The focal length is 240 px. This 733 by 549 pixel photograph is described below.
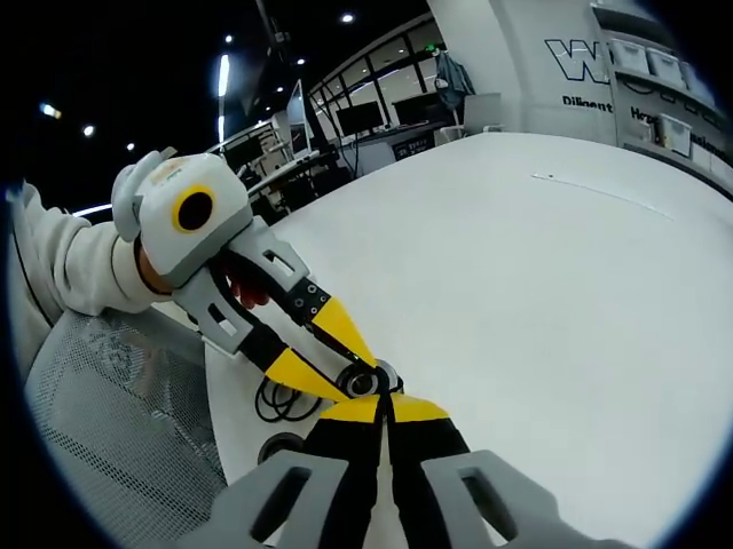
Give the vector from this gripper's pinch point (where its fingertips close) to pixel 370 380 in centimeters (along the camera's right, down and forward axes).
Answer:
(-0.7, -0.4, 0.8)

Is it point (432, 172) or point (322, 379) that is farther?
point (432, 172)

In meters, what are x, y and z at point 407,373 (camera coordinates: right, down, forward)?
(0.021, 0.061, 0.151)

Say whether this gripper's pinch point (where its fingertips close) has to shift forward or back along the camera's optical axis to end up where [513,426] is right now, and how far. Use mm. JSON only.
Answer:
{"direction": "back", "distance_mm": 27}

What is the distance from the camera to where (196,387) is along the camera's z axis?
0.695 feet

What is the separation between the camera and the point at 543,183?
307 mm

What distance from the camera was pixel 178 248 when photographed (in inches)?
4.04

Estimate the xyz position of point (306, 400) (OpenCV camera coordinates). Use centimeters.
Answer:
(-5.0, 8.7, 15.5)

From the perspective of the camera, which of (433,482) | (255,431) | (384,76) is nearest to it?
(433,482)

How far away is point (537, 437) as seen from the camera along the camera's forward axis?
8.7cm

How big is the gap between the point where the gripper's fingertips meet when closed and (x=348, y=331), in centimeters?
4.1

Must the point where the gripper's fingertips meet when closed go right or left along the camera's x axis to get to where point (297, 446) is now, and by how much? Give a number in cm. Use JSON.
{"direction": "left", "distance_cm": 4.9}

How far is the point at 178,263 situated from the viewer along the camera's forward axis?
0.348 ft

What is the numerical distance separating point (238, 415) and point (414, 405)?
0.157m

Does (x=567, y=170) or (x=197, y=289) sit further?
(x=567, y=170)

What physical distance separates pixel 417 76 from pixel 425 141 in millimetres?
1667

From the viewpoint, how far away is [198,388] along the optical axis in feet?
0.699

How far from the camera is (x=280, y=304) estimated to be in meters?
0.147

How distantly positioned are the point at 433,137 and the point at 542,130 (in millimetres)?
1300

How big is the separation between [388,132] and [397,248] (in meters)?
2.182

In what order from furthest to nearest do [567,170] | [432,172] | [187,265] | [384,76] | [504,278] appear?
1. [384,76]
2. [432,172]
3. [567,170]
4. [504,278]
5. [187,265]

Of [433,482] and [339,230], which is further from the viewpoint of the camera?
[339,230]

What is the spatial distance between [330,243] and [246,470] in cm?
30.3

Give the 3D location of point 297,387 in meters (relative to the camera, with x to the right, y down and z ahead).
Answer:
(-0.043, 0.058, 0.118)

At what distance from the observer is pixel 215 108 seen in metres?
2.567

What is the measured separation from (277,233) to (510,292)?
45.9 centimetres

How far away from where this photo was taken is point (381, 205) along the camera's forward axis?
410 mm
